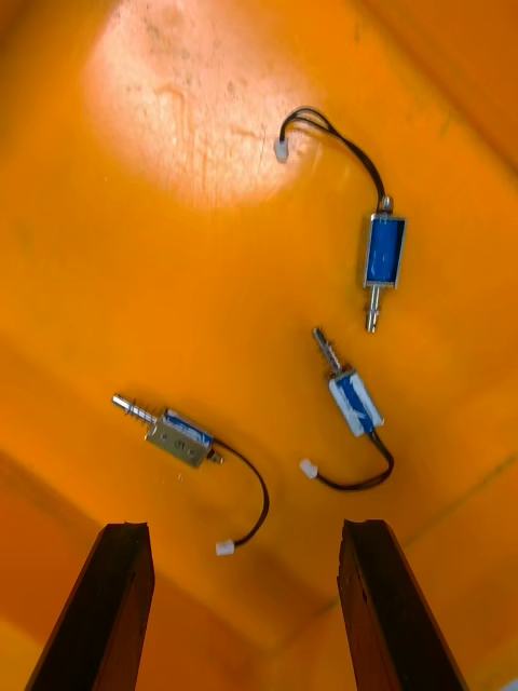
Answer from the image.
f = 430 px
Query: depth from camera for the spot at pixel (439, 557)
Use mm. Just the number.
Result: 207
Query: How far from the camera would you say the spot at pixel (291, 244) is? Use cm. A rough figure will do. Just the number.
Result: 19
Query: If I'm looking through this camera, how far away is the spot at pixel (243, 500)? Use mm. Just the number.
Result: 225
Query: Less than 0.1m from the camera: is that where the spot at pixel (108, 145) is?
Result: no
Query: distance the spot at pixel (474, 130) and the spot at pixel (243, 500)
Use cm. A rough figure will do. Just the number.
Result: 21
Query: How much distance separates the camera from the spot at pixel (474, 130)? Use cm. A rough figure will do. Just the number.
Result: 18
